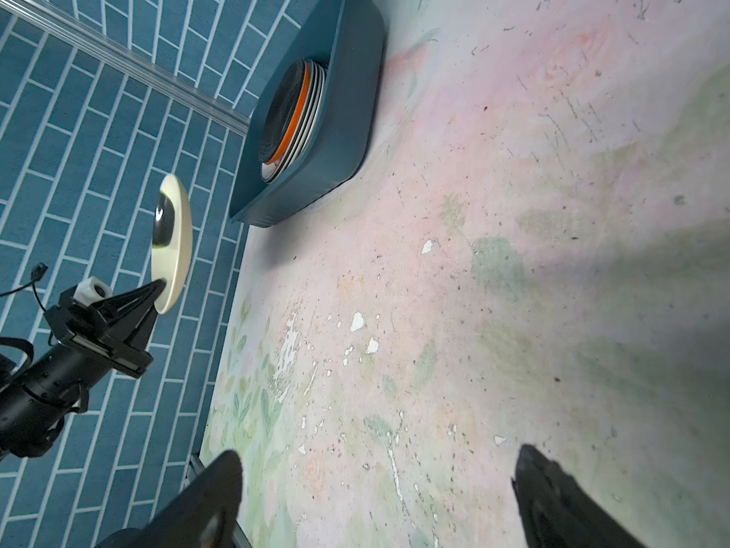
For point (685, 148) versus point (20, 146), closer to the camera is point (685, 148).
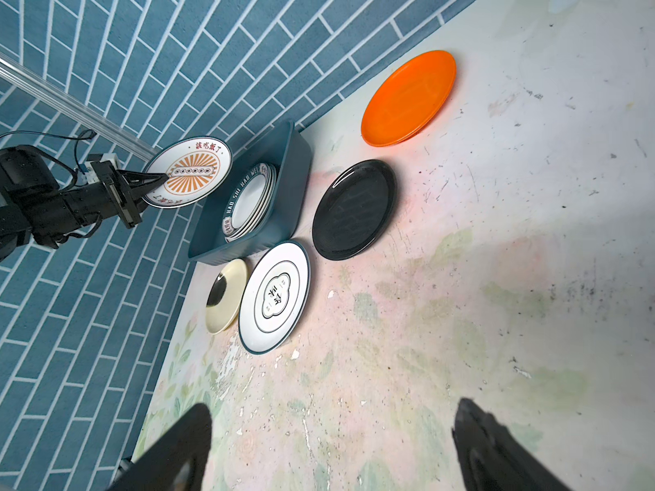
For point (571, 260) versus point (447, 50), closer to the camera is point (571, 260).
